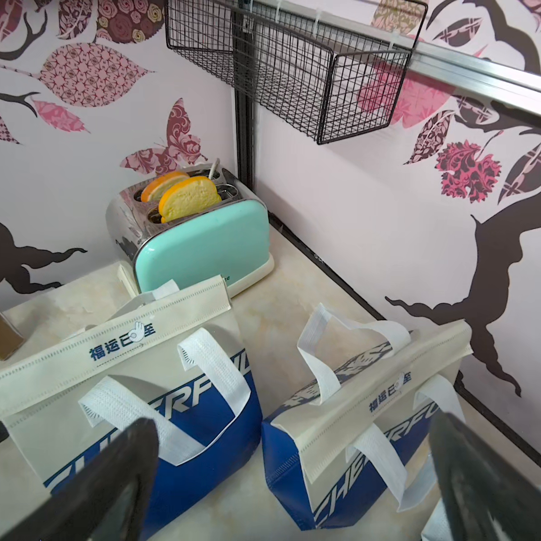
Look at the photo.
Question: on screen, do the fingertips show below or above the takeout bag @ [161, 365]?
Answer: The fingertips appear below the takeout bag @ [161, 365] in the image.

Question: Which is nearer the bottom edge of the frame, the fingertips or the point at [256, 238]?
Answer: The fingertips are nearer the bottom of the frame than the point at [256, 238].

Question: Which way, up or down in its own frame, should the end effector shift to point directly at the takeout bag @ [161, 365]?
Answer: Shift down.

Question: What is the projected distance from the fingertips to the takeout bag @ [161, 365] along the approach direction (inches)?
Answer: About 5.8 in.

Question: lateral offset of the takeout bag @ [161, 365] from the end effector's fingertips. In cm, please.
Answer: Should be 12.5 cm left.

